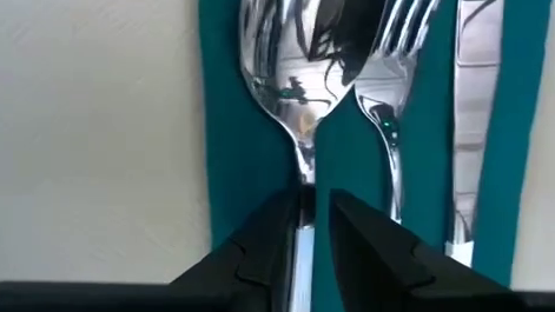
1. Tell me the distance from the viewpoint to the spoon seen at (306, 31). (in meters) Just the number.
0.096
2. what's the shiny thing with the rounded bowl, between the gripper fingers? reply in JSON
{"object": "spoon"}
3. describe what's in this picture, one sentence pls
A black gripper is positioned at the handle of a shiny metal spoon, with a fork and a knife beside it on a teal cloth over a pale surface.
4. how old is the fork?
Can't tell the fork's age from a photo.
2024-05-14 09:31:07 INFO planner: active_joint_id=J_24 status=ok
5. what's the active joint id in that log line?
The active joint id is J_24.
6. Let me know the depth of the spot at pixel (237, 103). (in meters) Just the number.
0.101
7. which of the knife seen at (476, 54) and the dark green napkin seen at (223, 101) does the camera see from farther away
knife
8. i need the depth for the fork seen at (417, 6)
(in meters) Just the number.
0.113
